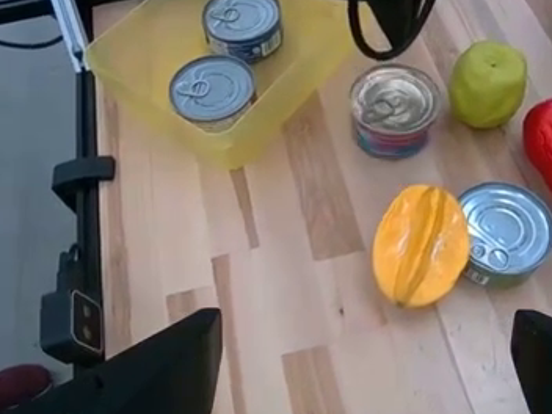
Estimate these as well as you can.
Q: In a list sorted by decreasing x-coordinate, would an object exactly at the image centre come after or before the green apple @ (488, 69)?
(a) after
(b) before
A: (a)
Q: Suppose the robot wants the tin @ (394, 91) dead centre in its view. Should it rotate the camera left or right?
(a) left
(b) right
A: (b)
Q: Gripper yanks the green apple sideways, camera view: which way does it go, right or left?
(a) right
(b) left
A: (b)
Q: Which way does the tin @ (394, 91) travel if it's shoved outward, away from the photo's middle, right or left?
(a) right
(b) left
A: (a)
